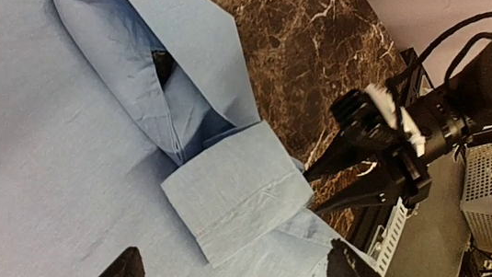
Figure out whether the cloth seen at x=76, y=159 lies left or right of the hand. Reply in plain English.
I'm going with left.

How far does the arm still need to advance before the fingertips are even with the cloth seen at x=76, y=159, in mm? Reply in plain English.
Around 114 millimetres forward.

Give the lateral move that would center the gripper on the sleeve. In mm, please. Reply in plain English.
Something like 7 millimetres to the right.

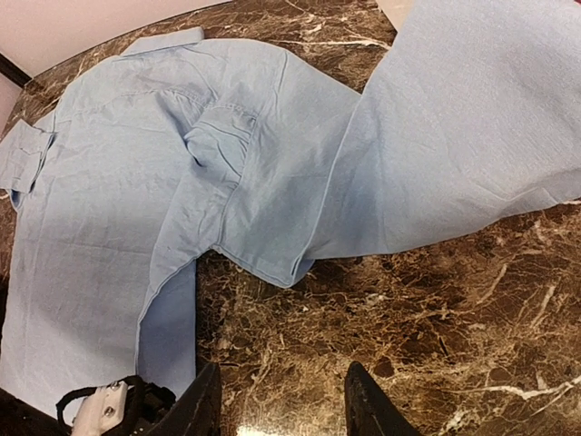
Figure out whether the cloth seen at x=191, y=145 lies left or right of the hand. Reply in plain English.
I'm going with left.

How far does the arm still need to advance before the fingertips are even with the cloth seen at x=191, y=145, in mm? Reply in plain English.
Around 229 millimetres forward.

